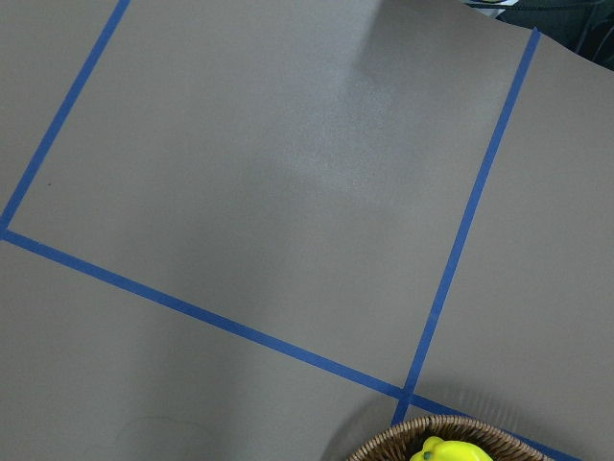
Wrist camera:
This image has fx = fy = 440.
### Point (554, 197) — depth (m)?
0.451m

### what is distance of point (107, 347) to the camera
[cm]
39.3cm

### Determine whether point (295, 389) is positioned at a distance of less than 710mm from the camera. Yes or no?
Yes

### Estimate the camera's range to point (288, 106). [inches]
17.3in

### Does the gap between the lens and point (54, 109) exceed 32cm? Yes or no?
Yes

